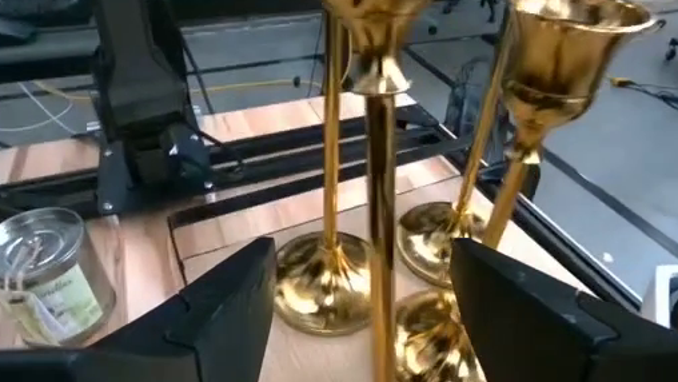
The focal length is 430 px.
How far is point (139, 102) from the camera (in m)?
0.399
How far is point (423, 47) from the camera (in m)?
3.223
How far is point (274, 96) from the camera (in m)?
2.468
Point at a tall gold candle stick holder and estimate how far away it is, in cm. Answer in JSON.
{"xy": [323, 259], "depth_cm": 22.1}
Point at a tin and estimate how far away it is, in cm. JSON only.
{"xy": [35, 261], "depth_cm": 31.3}
